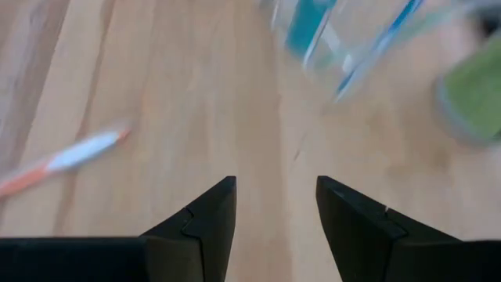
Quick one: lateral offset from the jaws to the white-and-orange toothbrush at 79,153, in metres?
0.162 metres to the left, approximately.
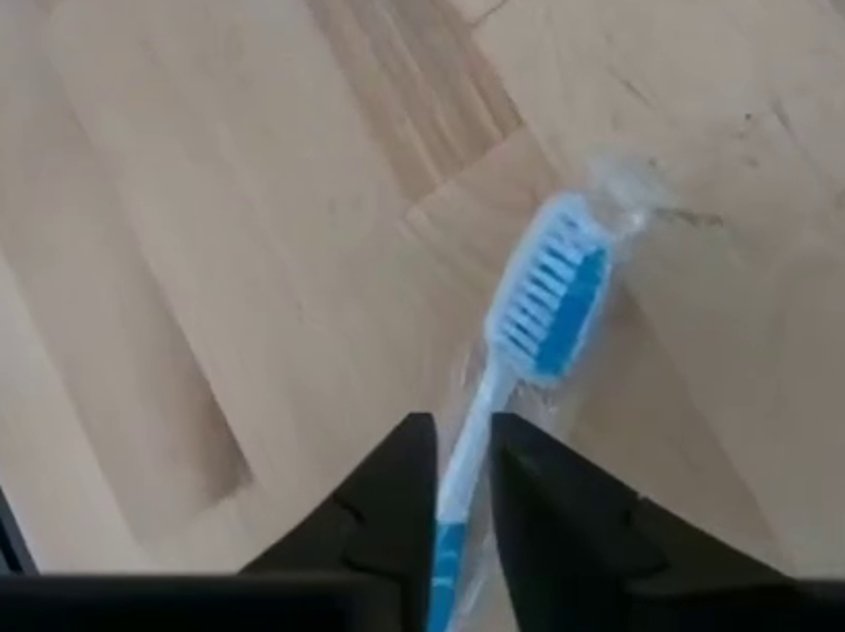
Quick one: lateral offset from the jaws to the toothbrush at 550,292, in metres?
0.014 metres to the right, approximately.
